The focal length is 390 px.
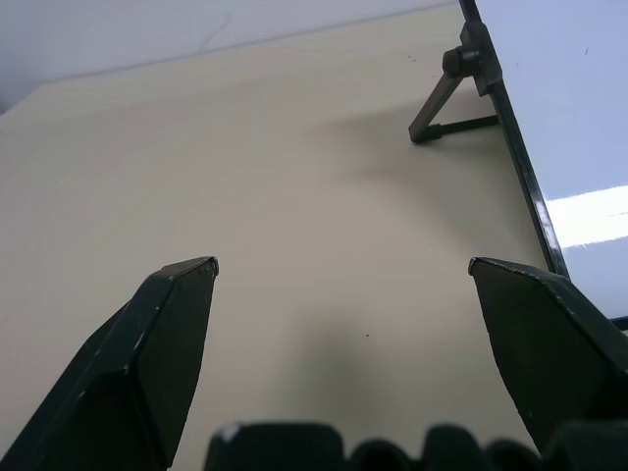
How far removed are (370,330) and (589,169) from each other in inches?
4.57

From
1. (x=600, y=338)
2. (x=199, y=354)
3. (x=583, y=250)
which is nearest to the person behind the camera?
(x=600, y=338)

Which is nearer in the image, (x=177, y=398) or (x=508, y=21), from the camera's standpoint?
(x=177, y=398)

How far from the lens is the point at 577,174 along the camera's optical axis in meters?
0.164

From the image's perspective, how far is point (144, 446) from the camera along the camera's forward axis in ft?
0.217

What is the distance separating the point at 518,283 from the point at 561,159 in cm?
11.6

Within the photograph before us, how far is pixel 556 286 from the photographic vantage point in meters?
0.073

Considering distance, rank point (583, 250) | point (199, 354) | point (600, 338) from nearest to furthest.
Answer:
1. point (600, 338)
2. point (199, 354)
3. point (583, 250)

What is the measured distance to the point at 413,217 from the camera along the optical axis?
21.6 centimetres

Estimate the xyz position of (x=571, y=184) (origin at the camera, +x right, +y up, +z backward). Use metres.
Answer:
(0.110, 0.022, -0.163)

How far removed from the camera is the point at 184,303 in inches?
3.06

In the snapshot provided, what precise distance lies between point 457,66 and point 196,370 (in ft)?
0.591

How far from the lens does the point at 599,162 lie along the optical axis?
0.533 ft

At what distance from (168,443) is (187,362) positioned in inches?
0.59

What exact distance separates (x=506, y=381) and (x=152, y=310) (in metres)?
0.075

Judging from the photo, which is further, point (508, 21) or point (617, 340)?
point (508, 21)

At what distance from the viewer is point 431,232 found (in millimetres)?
206

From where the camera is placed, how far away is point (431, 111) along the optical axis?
216mm

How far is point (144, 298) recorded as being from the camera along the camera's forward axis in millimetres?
70

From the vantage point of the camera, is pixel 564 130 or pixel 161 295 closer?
pixel 161 295

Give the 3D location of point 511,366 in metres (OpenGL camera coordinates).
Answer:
(0.043, -0.028, -0.083)

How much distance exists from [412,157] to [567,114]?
97 mm

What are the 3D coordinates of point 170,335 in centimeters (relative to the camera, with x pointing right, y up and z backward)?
(-2.6, -1.8, -7.0)
